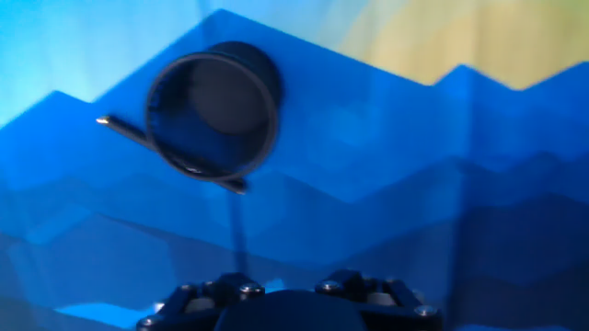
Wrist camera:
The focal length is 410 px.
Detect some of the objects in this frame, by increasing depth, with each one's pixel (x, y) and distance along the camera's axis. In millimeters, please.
black cup: [212, 114], 368 mm
black pen: [237, 186], 396 mm

